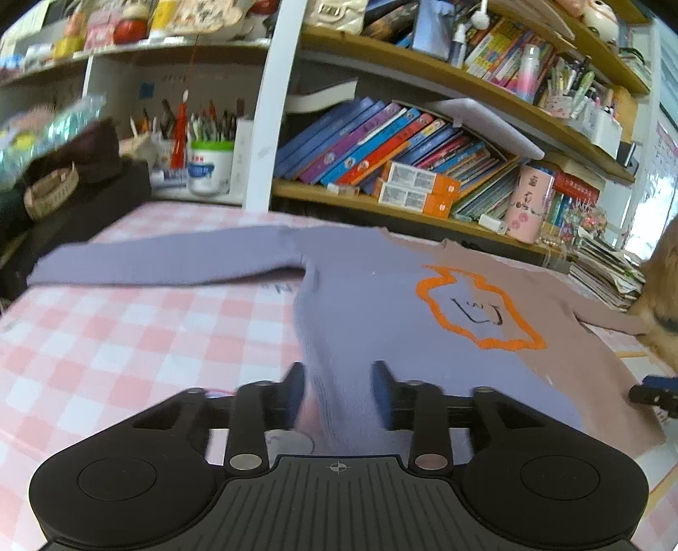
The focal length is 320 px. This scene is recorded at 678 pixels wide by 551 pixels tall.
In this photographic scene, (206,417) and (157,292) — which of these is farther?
(157,292)

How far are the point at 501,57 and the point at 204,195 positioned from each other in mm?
680

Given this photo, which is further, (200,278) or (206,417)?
(200,278)

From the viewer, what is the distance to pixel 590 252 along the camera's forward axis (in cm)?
57.1

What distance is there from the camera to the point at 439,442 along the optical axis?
66 millimetres

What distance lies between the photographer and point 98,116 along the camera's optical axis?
293 mm

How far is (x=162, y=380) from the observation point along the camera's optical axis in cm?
16.9

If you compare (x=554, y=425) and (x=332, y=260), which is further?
(x=332, y=260)

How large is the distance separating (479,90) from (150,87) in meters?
0.780

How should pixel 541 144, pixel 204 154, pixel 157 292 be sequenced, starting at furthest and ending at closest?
pixel 541 144
pixel 204 154
pixel 157 292

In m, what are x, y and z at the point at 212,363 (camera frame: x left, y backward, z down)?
(0.084, -0.194, 0.047)

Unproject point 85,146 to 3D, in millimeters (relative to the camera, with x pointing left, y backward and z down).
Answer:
(362, -305, -208)

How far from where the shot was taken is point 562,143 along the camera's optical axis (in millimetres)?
586

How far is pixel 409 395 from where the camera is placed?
96 millimetres

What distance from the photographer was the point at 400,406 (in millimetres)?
93

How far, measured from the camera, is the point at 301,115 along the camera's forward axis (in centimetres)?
52.4

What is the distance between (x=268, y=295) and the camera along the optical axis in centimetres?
28.4

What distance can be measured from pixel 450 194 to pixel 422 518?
1.958ft

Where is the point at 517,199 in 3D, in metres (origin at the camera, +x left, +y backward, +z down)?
(-0.382, -0.583, -0.199)

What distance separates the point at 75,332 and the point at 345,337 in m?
0.214

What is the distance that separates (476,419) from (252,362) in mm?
158

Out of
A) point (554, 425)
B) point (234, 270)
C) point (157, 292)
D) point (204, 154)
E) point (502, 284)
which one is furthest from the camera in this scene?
point (204, 154)

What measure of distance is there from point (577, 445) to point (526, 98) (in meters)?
0.701
